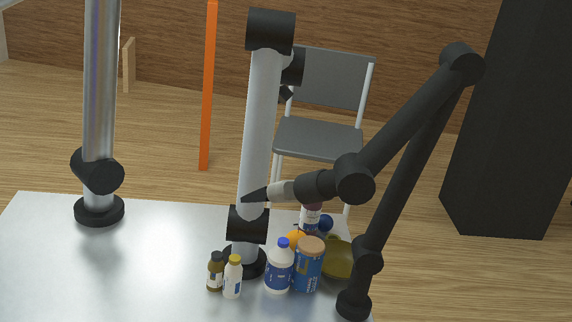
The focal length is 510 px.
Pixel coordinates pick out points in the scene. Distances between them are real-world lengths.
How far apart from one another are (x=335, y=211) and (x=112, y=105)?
1.690 metres

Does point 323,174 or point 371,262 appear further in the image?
point 371,262

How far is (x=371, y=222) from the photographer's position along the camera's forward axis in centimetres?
119.3

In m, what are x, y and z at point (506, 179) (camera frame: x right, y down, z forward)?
(1.129, 0.093, 2.612)

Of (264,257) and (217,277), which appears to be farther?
(264,257)

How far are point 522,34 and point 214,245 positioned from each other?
1746 millimetres

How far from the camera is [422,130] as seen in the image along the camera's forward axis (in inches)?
41.83

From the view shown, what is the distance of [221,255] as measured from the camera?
1285 millimetres

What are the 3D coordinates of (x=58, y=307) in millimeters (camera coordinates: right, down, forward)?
(-540, 348, 1211)

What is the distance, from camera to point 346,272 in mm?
1451

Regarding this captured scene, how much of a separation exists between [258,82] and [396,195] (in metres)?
0.405

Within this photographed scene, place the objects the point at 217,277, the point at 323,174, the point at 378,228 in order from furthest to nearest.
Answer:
the point at 217,277 → the point at 378,228 → the point at 323,174

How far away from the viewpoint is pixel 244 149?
4.109ft

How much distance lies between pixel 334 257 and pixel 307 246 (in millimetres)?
218

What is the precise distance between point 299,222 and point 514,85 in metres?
1.408

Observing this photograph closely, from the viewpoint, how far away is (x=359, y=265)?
121.1 centimetres

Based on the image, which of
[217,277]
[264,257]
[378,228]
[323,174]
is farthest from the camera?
[264,257]

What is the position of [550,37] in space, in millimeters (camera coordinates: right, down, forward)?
(1169, -546, 2253)

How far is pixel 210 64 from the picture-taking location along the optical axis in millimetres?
2696

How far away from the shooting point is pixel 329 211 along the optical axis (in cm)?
281.7

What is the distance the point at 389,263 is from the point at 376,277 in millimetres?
136

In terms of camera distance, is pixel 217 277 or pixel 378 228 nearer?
pixel 378 228

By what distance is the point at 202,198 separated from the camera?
9.070 feet
